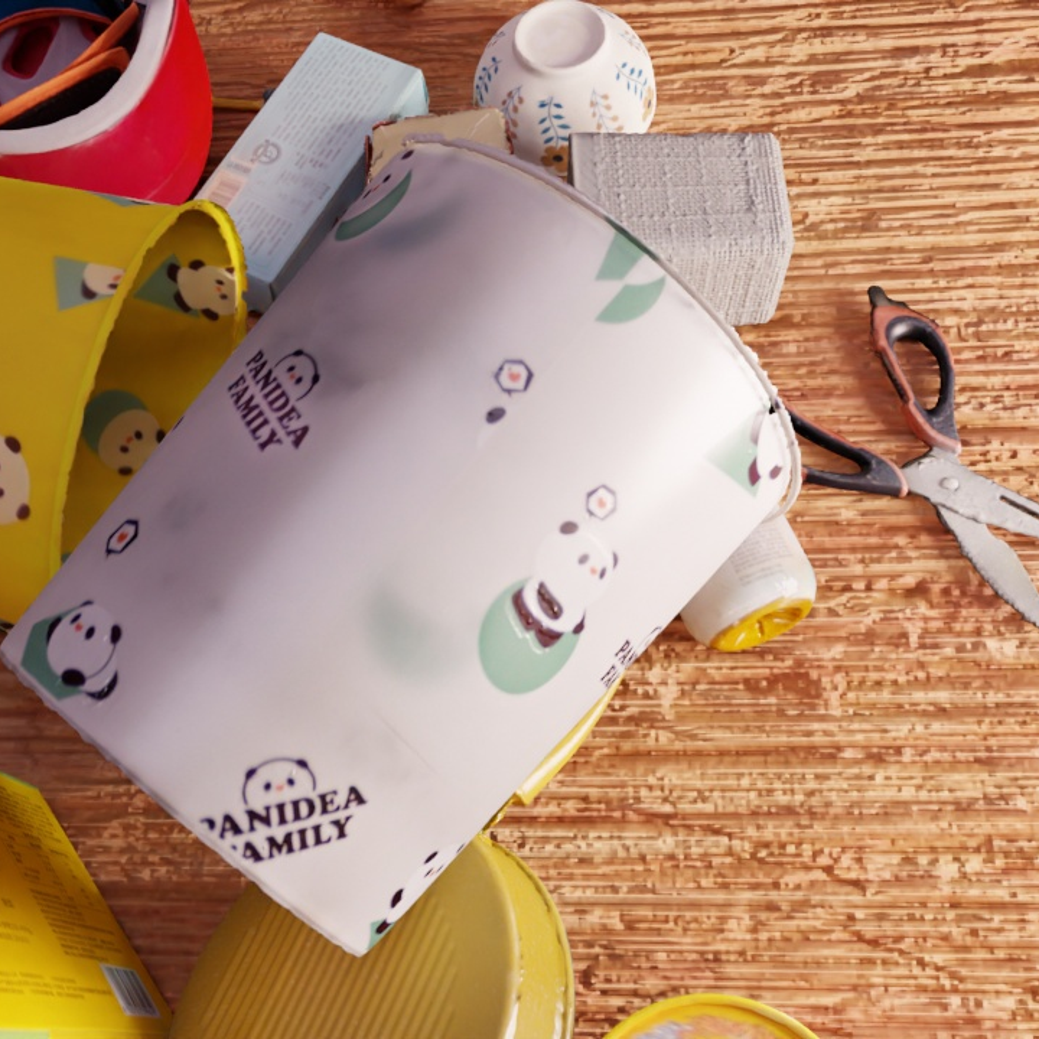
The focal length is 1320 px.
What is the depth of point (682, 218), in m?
0.685
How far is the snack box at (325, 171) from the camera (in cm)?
79.5
